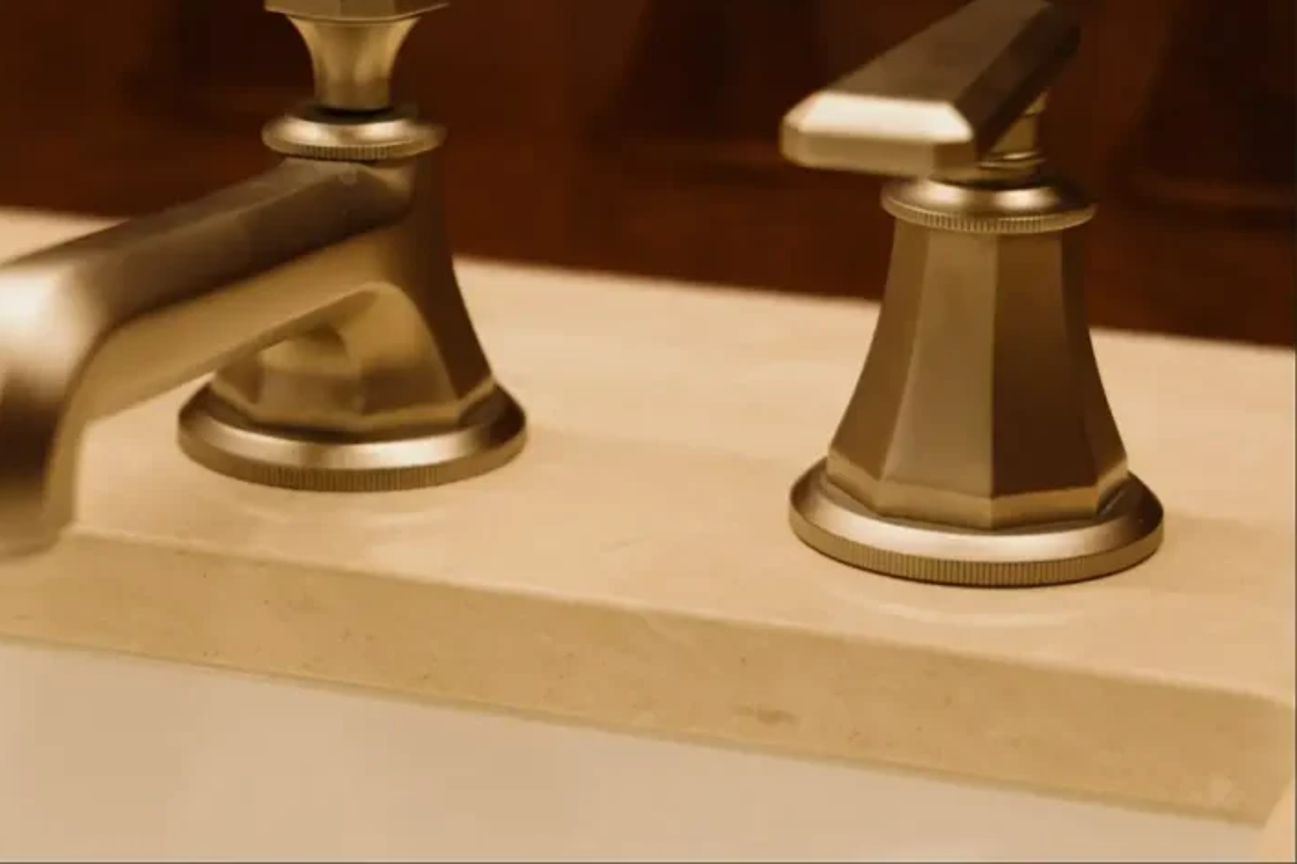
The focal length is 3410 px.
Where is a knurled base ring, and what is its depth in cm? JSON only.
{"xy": [976, 549], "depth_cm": 54.4}
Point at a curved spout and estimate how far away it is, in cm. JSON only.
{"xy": [142, 340], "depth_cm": 49.5}
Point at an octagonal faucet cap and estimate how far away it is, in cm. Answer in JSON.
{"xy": [354, 15], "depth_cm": 55.7}
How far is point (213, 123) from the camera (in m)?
0.673
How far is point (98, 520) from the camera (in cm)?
56.8
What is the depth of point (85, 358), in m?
0.478
